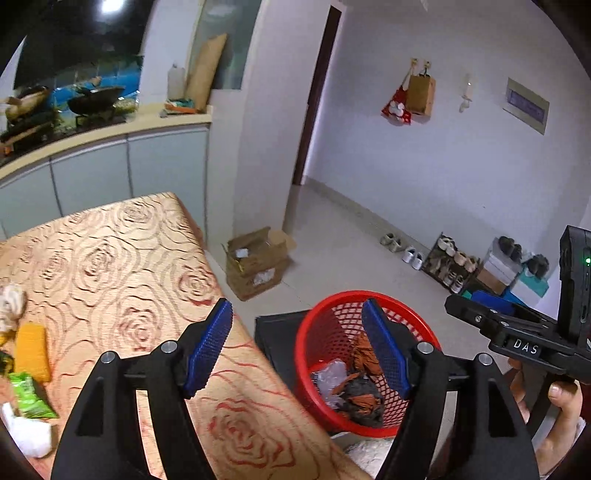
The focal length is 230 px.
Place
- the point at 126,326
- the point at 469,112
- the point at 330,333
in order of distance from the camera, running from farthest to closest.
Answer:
the point at 469,112 → the point at 330,333 → the point at 126,326

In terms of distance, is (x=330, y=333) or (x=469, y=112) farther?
(x=469, y=112)

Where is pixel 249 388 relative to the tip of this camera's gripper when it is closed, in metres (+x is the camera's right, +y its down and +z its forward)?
(-0.042, 0.096, 0.045)

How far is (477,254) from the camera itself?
137.1 centimetres

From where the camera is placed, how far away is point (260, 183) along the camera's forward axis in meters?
0.962

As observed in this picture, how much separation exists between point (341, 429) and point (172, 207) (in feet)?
1.436

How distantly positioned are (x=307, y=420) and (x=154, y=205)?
1.407 ft

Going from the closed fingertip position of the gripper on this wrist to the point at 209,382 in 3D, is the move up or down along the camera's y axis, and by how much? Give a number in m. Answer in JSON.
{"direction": "down", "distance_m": 0.091}

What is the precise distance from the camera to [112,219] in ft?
1.048

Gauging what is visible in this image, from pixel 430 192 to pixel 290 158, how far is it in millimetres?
1234

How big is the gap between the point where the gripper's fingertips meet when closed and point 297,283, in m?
1.125

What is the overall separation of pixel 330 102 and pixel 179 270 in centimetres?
223.1

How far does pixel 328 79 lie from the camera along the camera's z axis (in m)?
1.805

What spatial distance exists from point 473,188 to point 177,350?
6.160 feet

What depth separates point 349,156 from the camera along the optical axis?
200.2 centimetres

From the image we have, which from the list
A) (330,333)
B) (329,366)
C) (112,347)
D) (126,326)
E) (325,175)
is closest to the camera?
(112,347)

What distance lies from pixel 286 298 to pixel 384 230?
4.026 feet

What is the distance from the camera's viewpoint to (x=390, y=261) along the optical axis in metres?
1.592

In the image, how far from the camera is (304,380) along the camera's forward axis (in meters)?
0.195

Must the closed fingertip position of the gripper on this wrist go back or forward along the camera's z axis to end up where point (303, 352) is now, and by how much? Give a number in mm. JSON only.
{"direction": "forward", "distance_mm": 89}

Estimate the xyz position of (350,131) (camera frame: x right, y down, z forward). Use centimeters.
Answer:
(51.3, -105.9, 189.1)

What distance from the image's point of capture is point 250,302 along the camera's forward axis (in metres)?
1.079

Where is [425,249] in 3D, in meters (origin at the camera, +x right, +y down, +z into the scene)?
(1.087, 0.036, 1.687)

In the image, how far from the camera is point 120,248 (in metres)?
0.271

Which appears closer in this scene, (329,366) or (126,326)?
(126,326)

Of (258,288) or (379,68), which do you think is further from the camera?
(379,68)

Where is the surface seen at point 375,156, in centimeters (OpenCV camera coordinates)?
(70.3, -78.5, 180.5)
